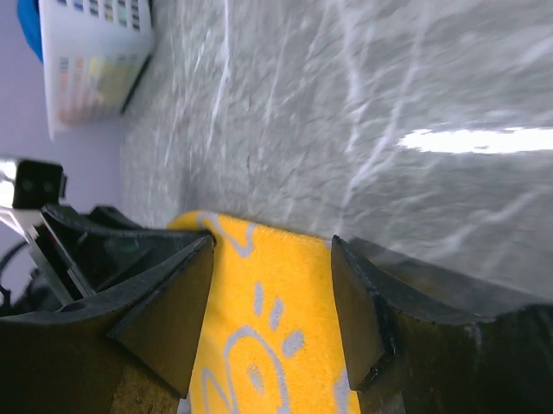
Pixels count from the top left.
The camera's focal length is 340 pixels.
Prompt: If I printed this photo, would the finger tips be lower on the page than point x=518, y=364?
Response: No.

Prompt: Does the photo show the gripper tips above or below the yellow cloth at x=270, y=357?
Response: Above.

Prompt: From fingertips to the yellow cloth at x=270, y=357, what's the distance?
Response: 3.5 in.

